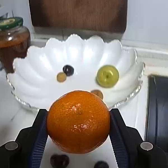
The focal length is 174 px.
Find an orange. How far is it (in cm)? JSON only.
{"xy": [78, 122], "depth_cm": 10.0}
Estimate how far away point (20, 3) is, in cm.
49.9
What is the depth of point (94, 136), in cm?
9.9
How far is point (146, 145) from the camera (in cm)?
7.5
